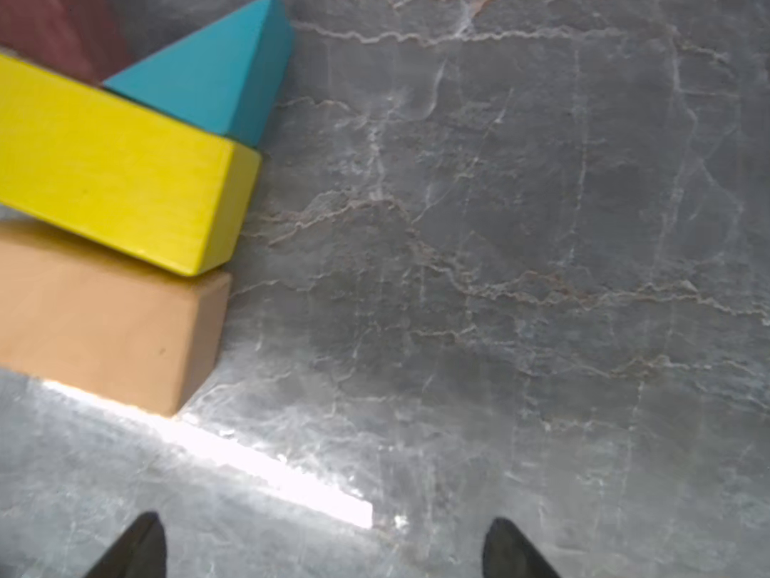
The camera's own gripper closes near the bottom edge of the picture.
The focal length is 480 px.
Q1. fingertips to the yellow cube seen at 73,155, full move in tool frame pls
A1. left 0.054 metres / up 0.062 metres / forward 0.042 metres

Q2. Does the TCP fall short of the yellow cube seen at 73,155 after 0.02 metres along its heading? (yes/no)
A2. yes

